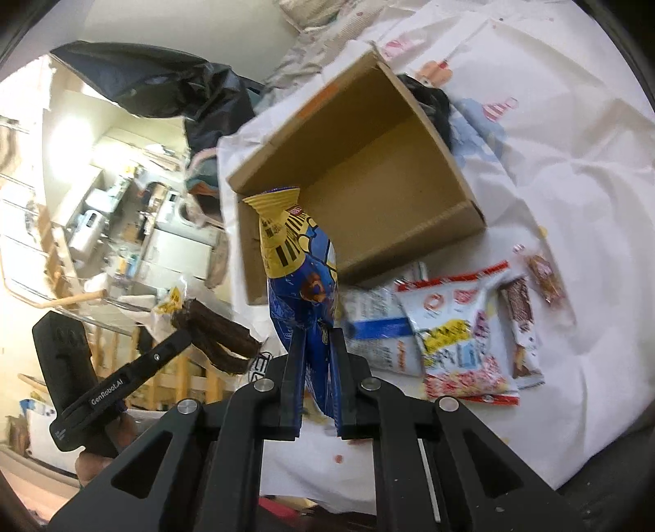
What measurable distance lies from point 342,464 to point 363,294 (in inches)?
7.65

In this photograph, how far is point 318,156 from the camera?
1.068 ft

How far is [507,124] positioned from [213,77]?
101.2cm

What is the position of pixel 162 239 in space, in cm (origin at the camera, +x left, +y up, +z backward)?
(173.4, 36.7, -243.7)

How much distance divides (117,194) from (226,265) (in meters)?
1.868

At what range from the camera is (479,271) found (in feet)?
0.588

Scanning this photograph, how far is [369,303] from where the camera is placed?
22.6 centimetres

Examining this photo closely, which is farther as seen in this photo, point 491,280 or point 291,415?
point 491,280

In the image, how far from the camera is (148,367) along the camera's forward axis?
0.174 meters

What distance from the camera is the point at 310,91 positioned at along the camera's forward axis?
2.158 ft

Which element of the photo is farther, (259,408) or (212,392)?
(212,392)

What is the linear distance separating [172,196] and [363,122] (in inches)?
123.12

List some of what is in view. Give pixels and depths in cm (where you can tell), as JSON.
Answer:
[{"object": "small orange pack", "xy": [547, 278]}, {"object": "brown bar", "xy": [520, 323], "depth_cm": 14.2}]

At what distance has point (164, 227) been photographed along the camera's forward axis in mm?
2479

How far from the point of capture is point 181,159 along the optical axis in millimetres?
2786

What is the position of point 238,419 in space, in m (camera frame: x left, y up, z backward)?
(0.023, -0.043, -0.062)

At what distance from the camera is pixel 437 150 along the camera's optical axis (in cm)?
24.4
